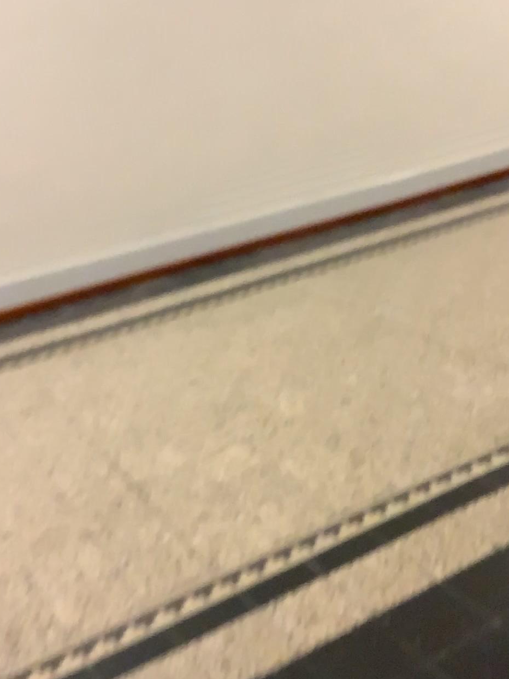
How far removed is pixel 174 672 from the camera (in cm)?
197

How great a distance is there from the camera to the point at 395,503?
8.49ft

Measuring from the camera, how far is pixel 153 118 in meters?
4.92

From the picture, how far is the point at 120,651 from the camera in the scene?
210 centimetres

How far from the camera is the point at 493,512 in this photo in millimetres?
2401

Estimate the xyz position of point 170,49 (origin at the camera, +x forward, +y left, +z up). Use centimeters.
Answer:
(486, 46, 160)

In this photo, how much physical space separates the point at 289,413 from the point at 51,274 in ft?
7.09

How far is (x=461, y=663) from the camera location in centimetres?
188

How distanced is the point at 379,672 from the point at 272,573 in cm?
47

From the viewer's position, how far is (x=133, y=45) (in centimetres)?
475

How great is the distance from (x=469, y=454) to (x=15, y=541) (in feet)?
4.53

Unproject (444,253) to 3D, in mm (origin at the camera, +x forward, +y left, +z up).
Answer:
(4648, -1009, 453)

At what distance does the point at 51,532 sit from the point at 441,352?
1674 mm

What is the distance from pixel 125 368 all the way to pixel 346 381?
1051 millimetres

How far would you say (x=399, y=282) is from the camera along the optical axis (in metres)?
4.50

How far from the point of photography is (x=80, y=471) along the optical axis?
2999mm

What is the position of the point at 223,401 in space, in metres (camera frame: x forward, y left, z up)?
(3.35, 0.12, -0.23)

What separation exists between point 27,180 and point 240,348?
5.28 feet
